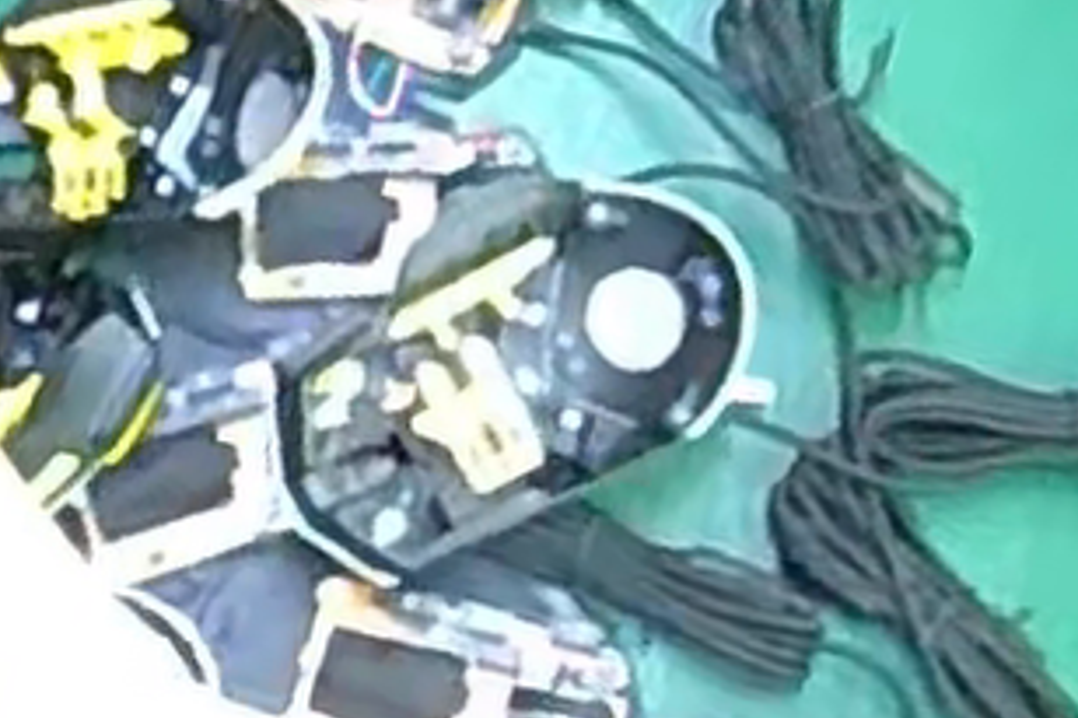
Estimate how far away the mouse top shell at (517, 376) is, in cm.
58.1
